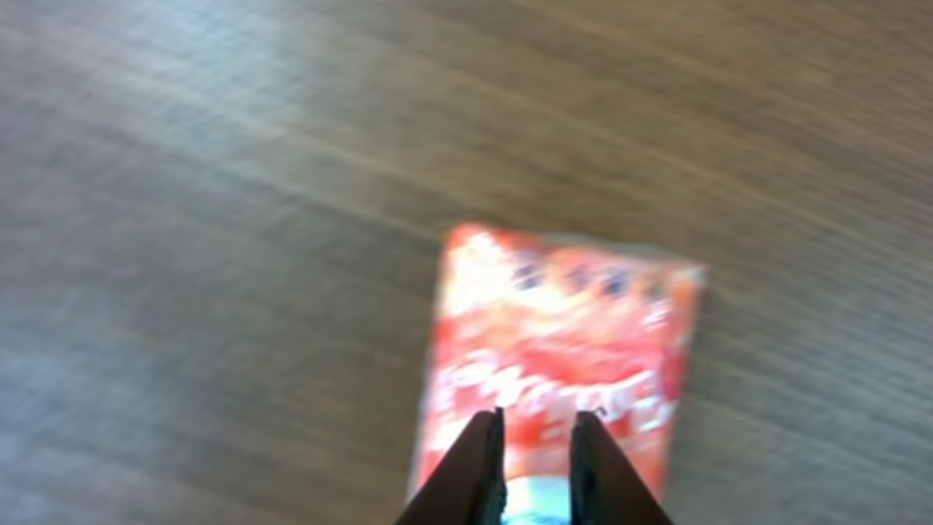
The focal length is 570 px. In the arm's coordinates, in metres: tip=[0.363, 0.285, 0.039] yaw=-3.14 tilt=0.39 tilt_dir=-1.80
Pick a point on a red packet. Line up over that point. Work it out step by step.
Red packet: pixel (563, 309)
Going straight down, the gripper lands at: (525, 388)
Offset right in the picture ≈ 0.008 m
Offset up in the picture ≈ 0.017 m
Picture right, in the arm's axes = (cos(yaw), sin(yaw)) = (cos(-3.14), sin(-3.14)) = (-1.000, -0.002)
Picture up, in the arm's axes = (-sin(yaw), cos(yaw)) = (0.002, -1.000)
Move = offset right × picture right + offset up × picture up = 0.008 × (-1.000, -0.002) + 0.017 × (0.002, -1.000) = (-0.008, -0.017) m
New position = tip + move = (0.363, 0.285) + (-0.008, -0.017) = (0.355, 0.268) m
Length of the move = √((-0.008)² + (-0.017)²) = 0.019 m
Lined up to begin with (within 0.02 m)? 0.019 < 0.02, so yes
